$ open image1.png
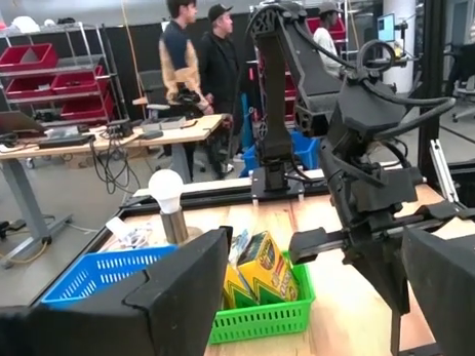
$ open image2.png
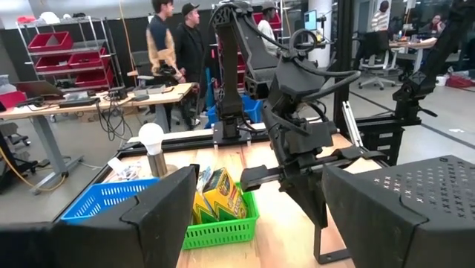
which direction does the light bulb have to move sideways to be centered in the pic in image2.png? right
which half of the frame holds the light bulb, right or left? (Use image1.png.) left
